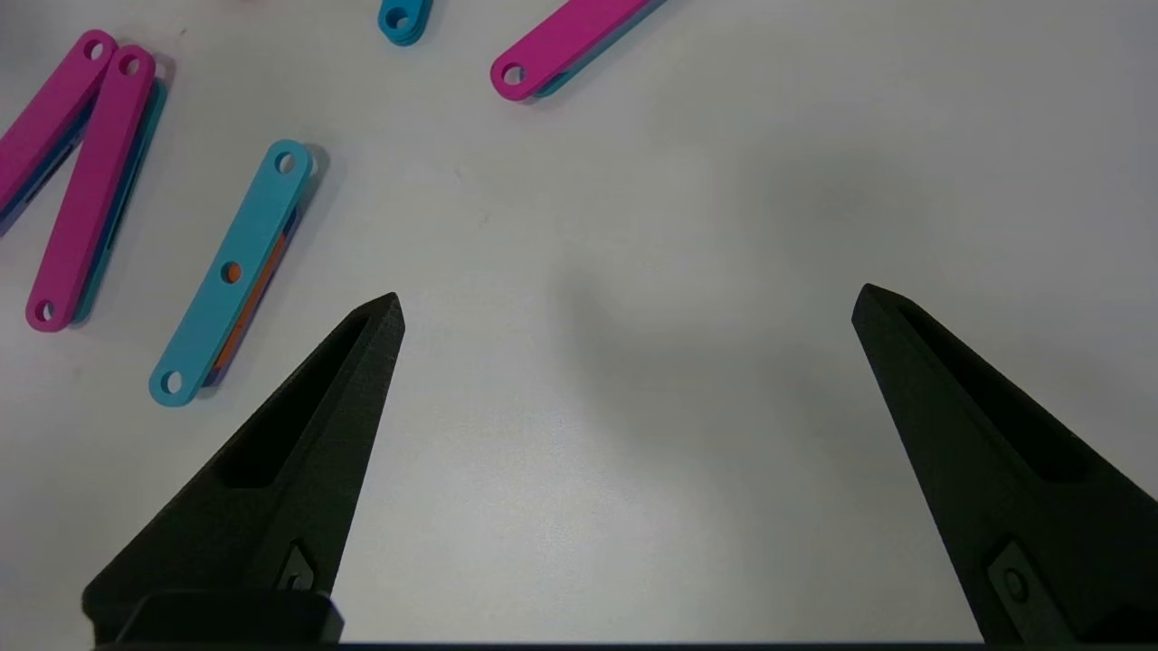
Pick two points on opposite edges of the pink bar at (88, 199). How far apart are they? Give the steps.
Physical size ~ 12.8 cm
Edges: (43, 331), (140, 48)
Size in pixels = sqrt((140 - 43)**2 + (331 - 48)**2) = 299 px
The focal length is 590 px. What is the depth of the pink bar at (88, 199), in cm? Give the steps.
Depth = focal length * physical size / size in pixels = 590 * 12.8 / 299 = 25.3 cm
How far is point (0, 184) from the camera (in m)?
0.26
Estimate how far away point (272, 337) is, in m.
0.24
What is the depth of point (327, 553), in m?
0.09
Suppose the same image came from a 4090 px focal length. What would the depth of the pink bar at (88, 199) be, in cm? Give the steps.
Depth = focal length * physical size / size in pixels = 4090 * 12.8 / 299 = 175.1 cm
